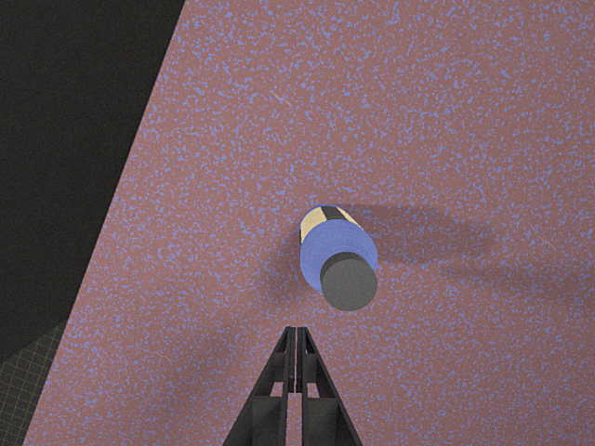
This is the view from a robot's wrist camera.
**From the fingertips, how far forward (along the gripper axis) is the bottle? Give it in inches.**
0.4 in.

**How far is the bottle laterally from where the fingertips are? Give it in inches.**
Right by 0.9 in.

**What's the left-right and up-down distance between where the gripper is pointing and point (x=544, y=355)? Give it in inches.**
Right by 10.6 in, down by 4.5 in.

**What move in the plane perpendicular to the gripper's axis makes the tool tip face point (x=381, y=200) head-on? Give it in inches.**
Right by 3.2 in, up by 2.2 in.

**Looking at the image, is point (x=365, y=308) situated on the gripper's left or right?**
Right.

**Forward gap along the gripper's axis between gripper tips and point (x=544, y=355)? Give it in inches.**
5.5 in.

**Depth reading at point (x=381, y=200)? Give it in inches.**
10.5 in.

